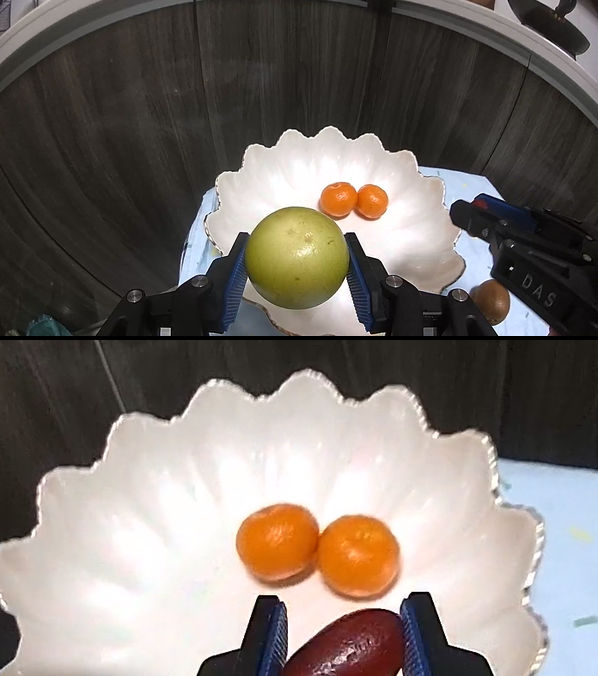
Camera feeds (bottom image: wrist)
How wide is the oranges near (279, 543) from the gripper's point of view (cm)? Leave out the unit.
4.6
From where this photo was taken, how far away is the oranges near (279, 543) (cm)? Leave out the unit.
27.9
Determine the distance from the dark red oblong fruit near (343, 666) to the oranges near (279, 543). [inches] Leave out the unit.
7.2
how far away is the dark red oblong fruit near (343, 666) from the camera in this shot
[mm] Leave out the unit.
99
